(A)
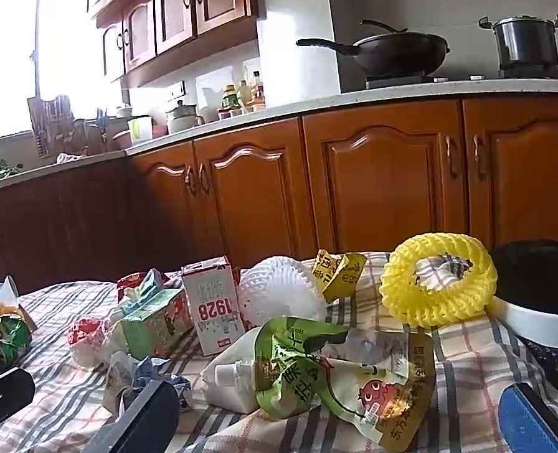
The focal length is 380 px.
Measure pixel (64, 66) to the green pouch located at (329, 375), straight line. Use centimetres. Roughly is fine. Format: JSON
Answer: {"answer_cm": 224}
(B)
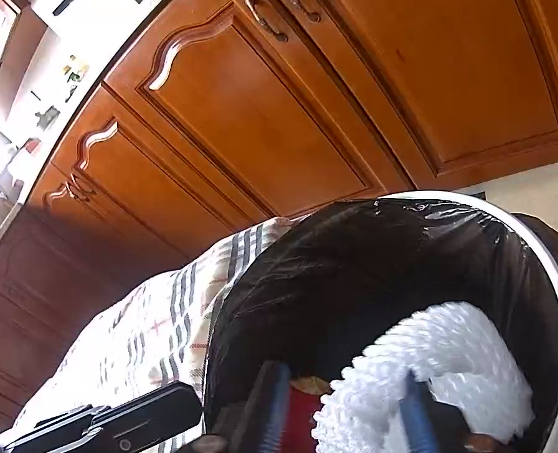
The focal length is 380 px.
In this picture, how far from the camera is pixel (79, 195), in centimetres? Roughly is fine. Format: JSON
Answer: {"answer_cm": 112}
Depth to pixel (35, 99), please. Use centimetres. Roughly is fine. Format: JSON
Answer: {"answer_cm": 154}
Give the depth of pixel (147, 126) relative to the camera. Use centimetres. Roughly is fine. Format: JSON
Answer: {"answer_cm": 84}
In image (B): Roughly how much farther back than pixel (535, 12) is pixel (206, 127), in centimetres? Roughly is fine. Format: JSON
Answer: {"answer_cm": 38}
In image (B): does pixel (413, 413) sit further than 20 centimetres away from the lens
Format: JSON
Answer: {"answer": false}
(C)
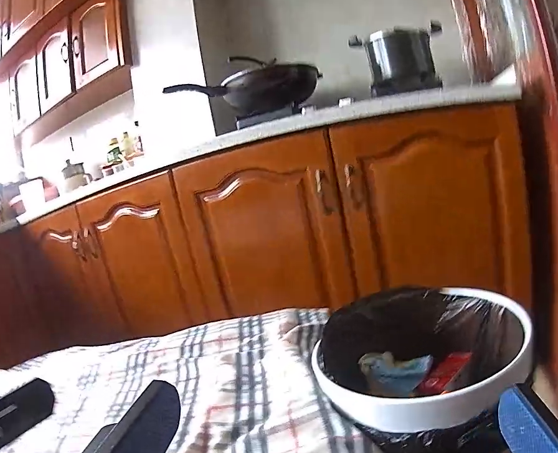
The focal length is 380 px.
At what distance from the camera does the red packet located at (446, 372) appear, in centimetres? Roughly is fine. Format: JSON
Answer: {"answer_cm": 33}
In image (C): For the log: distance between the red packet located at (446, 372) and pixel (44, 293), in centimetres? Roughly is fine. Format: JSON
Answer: {"answer_cm": 151}
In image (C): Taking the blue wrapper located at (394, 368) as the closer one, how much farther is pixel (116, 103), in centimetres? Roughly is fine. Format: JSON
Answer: {"answer_cm": 131}
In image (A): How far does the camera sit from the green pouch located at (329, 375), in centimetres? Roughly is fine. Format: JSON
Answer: {"answer_cm": 21}
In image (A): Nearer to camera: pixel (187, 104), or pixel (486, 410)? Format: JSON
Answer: {"answer": "pixel (486, 410)"}
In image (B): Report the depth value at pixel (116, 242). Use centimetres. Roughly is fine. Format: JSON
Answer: {"answer_cm": 128}
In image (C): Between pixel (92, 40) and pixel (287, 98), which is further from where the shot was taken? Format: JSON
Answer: {"answer": "pixel (92, 40)"}
